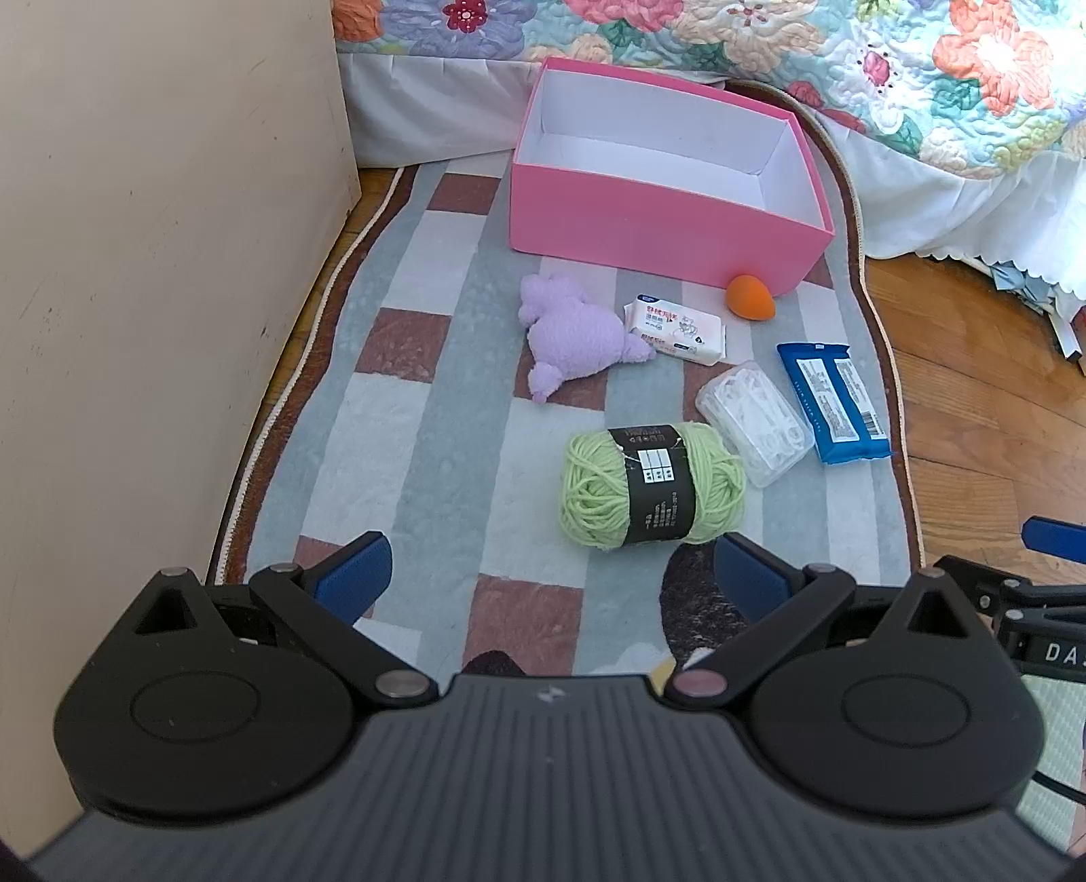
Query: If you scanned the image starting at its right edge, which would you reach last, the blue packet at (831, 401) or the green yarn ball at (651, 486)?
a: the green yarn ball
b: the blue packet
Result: a
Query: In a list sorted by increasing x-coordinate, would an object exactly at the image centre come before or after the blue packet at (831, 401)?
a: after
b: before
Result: b
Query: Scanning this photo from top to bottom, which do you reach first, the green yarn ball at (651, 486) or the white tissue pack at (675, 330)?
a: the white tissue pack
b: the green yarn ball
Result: a
